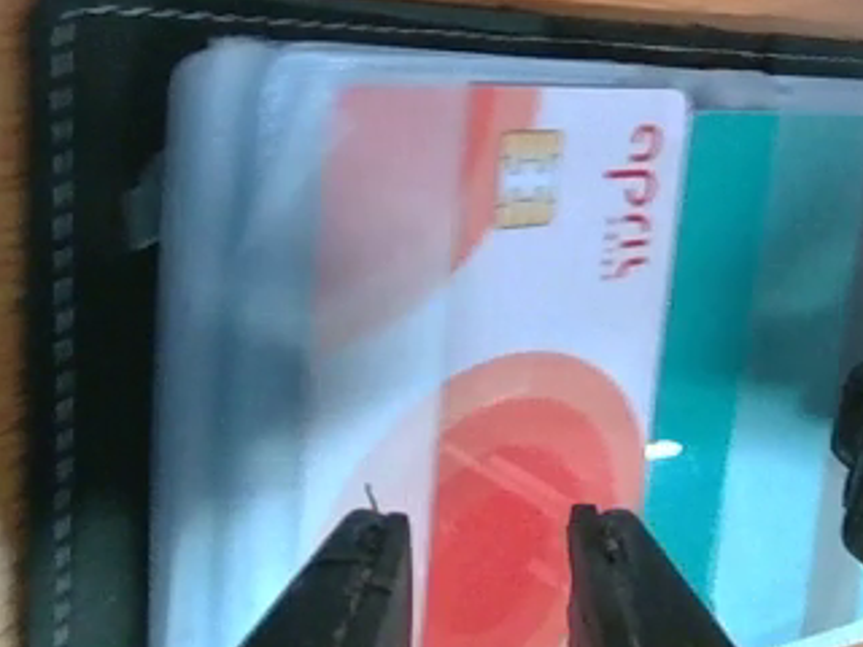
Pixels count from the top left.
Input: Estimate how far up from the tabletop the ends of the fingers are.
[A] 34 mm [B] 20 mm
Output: [A]
